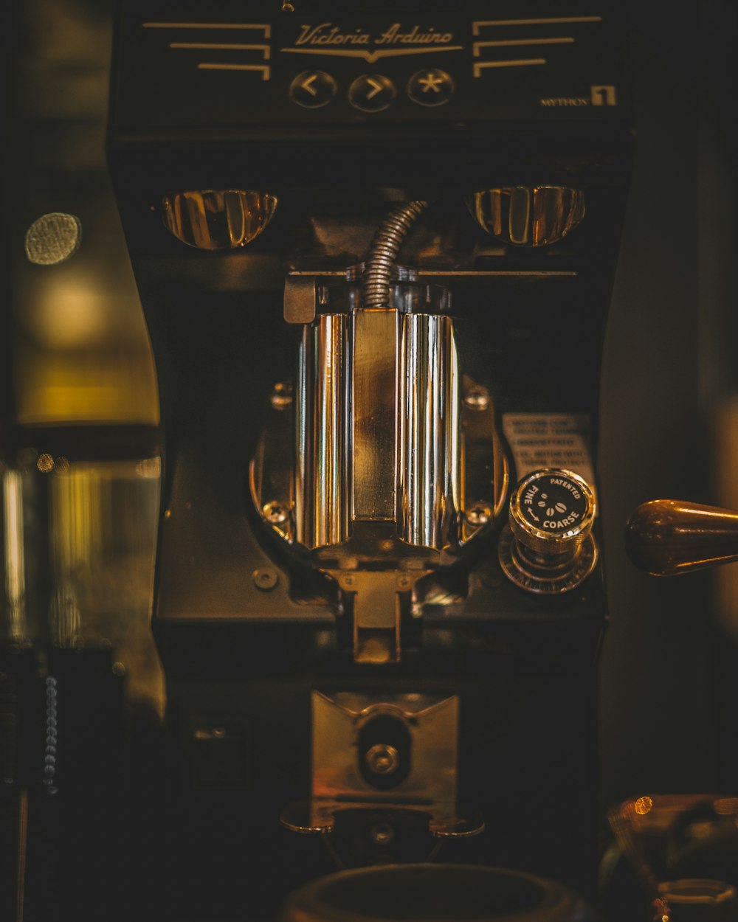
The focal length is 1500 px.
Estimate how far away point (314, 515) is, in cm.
59.1
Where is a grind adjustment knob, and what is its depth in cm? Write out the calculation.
Location: (550, 532)
Endpoints: (541, 592), (559, 469)
Apparent size = sqrt((559 - 541)^2 + (592 - 469)^2) = 124 px
Actual size: about 4.9 cm
Distance = focal length * actual size / apparent size = 1500 * 4.9 / 124 = 59.3 cm
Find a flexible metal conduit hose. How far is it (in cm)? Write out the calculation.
Location: (387, 253)
Endpoints: (365, 308), (408, 202)
Apparent size = sqrt((408 - 365)^2 + (308 - 202)^2) = 114 px
Actual size: about 4.5 cm
Distance = focal length * actual size / apparent size = 1500 * 4.5 / 114 = 59.2 cm
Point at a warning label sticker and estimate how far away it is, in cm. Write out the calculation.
Location: (550, 442)
Endpoints: (502, 430), (590, 453)
Apparent size = sqrt((590 - 502)^2 + (453 - 430)^2) = 91 px
Actual size: about 3.7 cm
Distance = focal length * actual size / apparent size = 1500 * 3.7 / 91 = 61.0 cm
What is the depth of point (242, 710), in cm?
60.8
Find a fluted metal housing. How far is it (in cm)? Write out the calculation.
Location: (377, 428)
Endpoints: (377, 520), (379, 310)
Apparent size = sqrt((379 - 377)^2 + (520 - 310)^2) = 210 px
Actual size: about 8.2 cm
Distance = focal length * actual size / apparent size = 1500 * 8.2 / 210 = 58.6 cm
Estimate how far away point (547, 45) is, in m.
0.57
